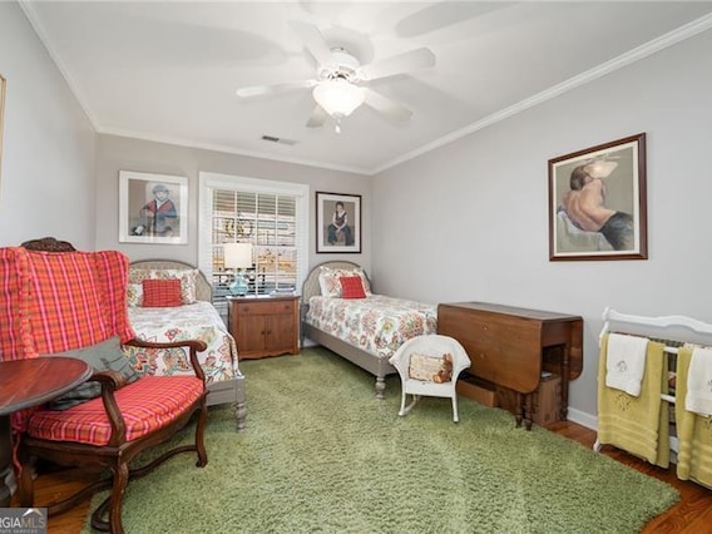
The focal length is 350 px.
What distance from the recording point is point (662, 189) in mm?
2219

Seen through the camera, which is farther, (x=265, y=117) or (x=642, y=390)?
(x=265, y=117)

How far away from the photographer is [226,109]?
344 cm

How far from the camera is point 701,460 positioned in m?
1.82

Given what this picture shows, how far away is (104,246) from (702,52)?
5361mm

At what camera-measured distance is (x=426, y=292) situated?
174 inches

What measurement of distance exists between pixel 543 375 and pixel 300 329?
3.13 meters

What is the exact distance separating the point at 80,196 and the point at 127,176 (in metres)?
0.83

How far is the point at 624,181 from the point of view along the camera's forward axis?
94.5 inches

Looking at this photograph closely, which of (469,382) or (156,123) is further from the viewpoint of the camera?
(156,123)

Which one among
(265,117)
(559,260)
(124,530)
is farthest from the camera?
(265,117)

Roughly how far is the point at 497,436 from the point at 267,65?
3.11 meters

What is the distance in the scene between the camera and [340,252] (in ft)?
17.6

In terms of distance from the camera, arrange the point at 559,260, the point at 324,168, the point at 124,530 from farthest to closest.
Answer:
the point at 324,168 > the point at 559,260 > the point at 124,530

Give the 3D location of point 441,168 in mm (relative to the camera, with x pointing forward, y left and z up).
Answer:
(4134, -1019, 1159)

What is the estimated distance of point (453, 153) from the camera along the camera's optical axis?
13.0 ft

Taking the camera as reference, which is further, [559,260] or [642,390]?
[559,260]

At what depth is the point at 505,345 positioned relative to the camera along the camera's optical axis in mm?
2656

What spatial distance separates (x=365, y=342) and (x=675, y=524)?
2336 mm

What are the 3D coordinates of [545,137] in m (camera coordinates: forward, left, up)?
(2.95, -1.62, 1.10)

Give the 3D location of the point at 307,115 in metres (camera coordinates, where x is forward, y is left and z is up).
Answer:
(3.55, 0.47, 1.50)

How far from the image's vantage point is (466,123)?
363 cm

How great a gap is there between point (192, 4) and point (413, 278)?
353 centimetres
